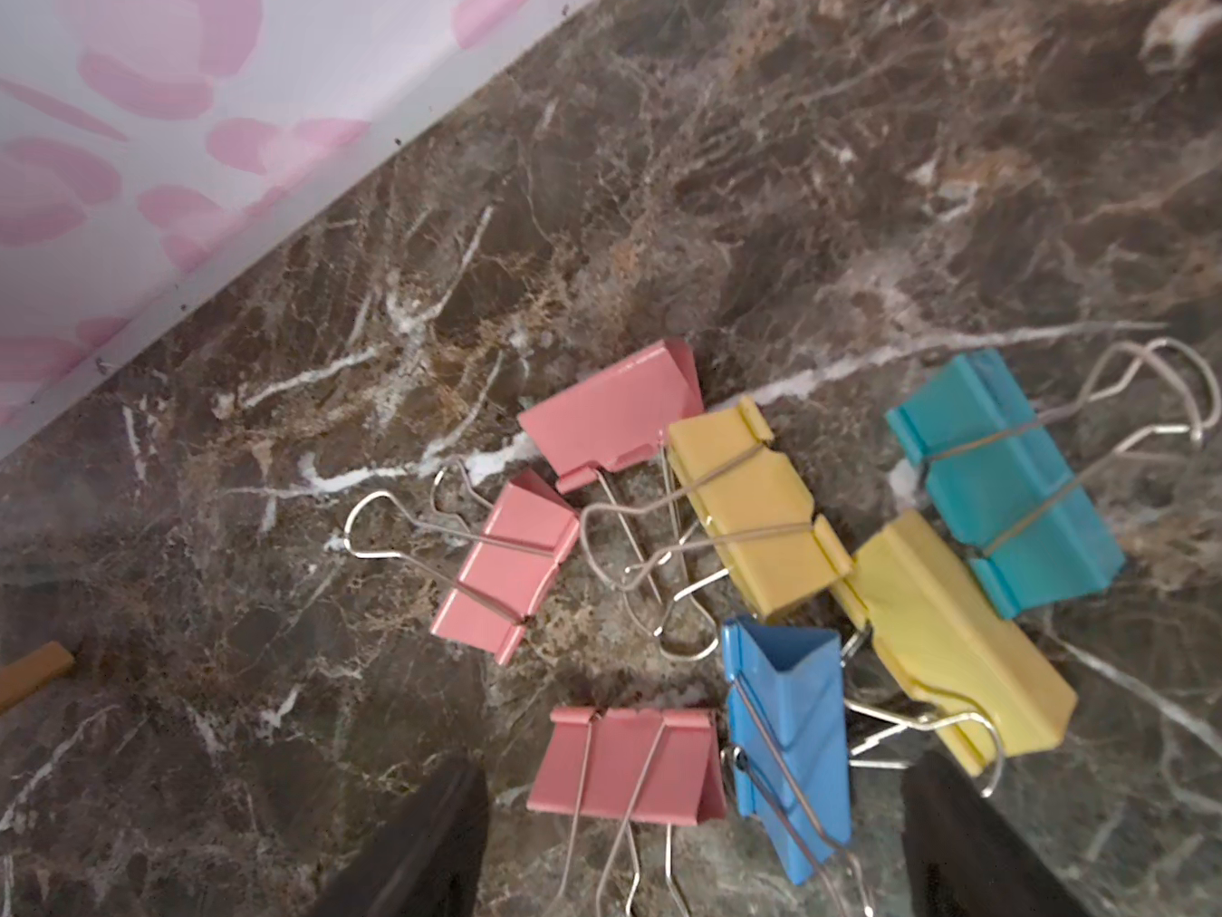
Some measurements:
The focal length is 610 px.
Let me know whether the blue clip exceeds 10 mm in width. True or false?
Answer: true
